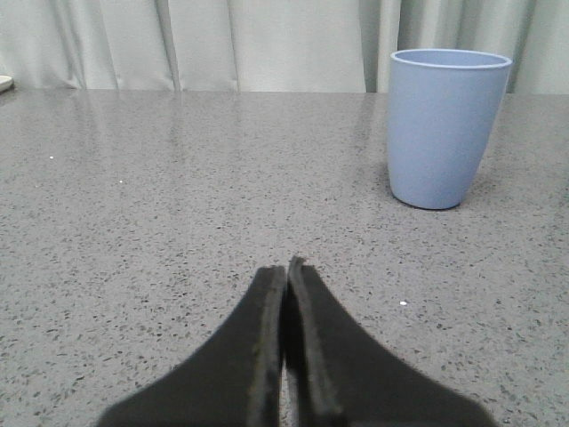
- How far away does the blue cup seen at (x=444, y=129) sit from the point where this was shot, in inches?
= 11.3
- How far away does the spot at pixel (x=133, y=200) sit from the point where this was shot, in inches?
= 13.2
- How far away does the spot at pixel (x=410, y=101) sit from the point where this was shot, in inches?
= 11.4
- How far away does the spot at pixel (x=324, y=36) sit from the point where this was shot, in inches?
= 24.9
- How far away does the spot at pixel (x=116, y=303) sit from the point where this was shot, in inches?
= 9.0
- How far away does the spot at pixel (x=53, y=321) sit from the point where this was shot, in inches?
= 8.5
